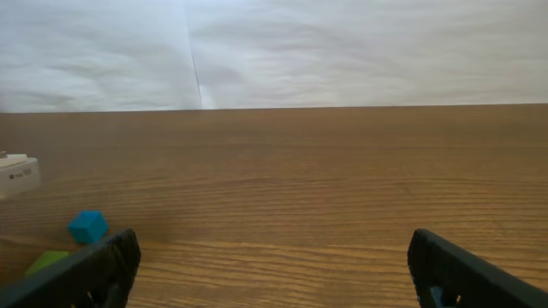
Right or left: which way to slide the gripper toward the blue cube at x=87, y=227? The answer is left.
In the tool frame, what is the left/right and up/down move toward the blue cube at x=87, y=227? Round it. The gripper should go 22 cm left and 15 cm down.
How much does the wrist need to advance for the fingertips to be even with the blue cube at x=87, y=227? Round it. Close to 17 cm.
